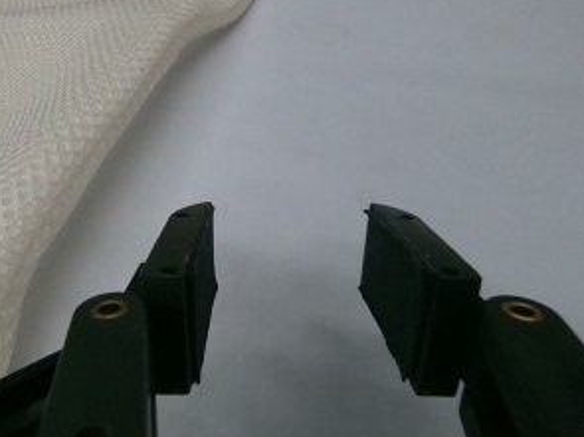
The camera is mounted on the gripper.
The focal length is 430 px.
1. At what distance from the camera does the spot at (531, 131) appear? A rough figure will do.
The image puts the spot at (531, 131) at a depth of 7 inches.
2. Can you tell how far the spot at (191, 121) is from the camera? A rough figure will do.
The spot at (191, 121) is at a depth of 7 inches.
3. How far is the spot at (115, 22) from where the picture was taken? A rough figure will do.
Along the camera's viewing axis, the spot at (115, 22) is 7 inches out.
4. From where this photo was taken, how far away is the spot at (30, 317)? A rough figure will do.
The spot at (30, 317) has a depth from the camera of 5 inches.
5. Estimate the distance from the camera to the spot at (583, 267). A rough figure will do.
The spot at (583, 267) is at a depth of 5 inches.
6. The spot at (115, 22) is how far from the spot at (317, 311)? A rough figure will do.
Between the spot at (317, 311) and the spot at (115, 22), the distance is 6 inches.
